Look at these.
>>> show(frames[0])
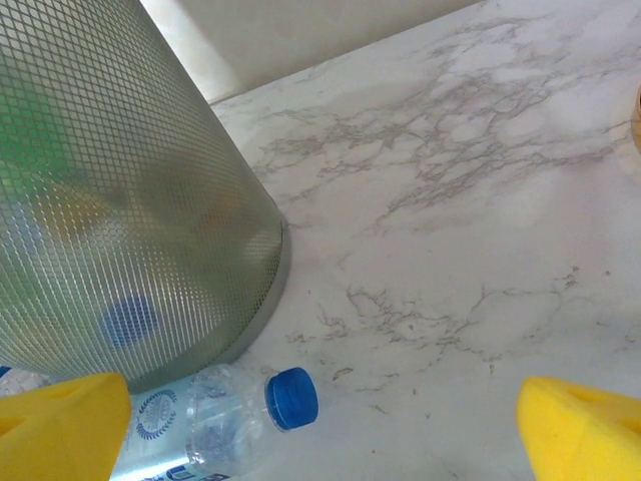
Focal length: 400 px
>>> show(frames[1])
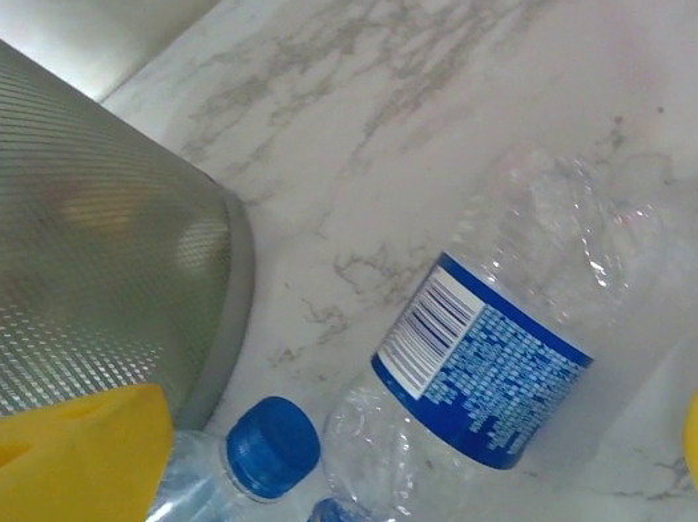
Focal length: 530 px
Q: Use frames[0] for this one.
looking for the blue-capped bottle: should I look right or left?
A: left
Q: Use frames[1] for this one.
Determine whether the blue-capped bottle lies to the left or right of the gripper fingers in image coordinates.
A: right
